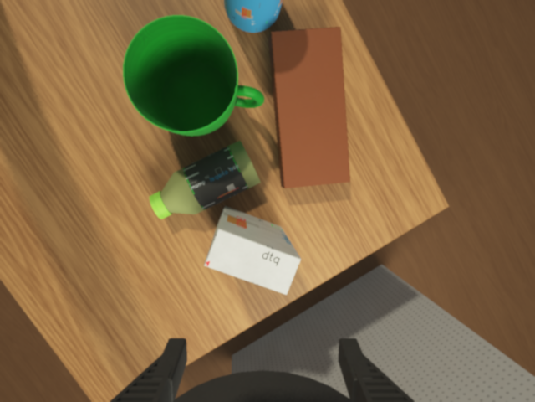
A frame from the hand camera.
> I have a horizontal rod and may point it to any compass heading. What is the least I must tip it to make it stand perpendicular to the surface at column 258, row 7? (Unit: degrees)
approx. 0°
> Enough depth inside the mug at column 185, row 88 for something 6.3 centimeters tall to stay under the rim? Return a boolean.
true
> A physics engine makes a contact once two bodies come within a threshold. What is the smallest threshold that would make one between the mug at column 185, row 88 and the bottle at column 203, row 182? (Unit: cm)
approx. 2.2 centimeters
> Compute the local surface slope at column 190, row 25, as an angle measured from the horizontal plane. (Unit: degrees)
approx. 90°
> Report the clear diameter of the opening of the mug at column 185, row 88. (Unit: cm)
approx. 9.7 centimeters
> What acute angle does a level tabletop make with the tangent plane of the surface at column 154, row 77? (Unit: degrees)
approx. 85°
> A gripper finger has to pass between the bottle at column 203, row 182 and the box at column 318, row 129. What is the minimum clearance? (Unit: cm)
approx. 2.6 centimeters
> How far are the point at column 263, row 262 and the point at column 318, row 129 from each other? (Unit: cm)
approx. 18.2 centimeters
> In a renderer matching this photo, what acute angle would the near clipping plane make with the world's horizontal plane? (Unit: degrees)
approx. 8°
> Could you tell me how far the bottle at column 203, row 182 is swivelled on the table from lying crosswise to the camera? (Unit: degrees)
approx. 26°
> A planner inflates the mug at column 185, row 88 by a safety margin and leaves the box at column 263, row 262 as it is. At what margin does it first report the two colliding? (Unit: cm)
approx. 8.5 centimeters
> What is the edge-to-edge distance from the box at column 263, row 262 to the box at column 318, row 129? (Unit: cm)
approx. 4.8 centimeters
